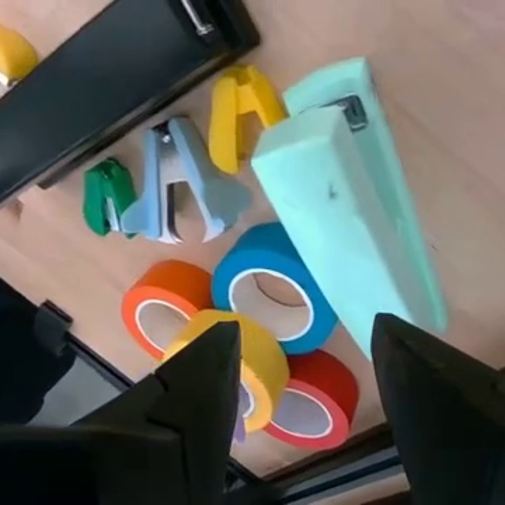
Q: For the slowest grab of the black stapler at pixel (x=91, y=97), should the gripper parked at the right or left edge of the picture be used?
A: right
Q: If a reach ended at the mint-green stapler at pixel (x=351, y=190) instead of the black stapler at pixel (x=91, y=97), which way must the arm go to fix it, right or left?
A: left
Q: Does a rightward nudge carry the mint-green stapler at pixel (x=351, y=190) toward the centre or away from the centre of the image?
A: away from the centre
